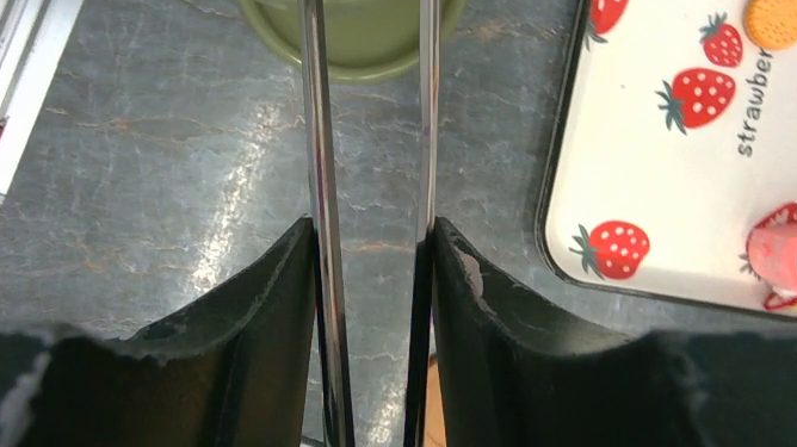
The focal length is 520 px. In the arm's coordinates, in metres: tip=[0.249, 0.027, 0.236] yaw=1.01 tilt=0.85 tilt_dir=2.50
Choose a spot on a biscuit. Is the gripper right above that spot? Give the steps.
Biscuit: pixel (777, 14)
Spot straight below the gripper: (346, 178)
Offset right in the picture ≈ 0.327 m
Offset up in the picture ≈ 0.123 m
Picture right, in the arm's axes = (cos(yaw), sin(yaw)) = (cos(1.01), sin(1.01)) = (0.532, 0.847)
Picture up, in the arm's axes = (-sin(yaw), cos(yaw)) = (-0.847, 0.532)
Move = offset right · picture right + offset up · picture up = 0.327 · (0.532, 0.847) + 0.123 · (-0.847, 0.532) = (0.070, 0.342) m
Goal = tip + move = (0.249, 0.027) + (0.070, 0.342) = (0.319, 0.369) m
Distance to move = √(0.070² + 0.342²) = 0.349 m
Lined up (within 0.02 m)? 0.349 ≥ 0.02, so no
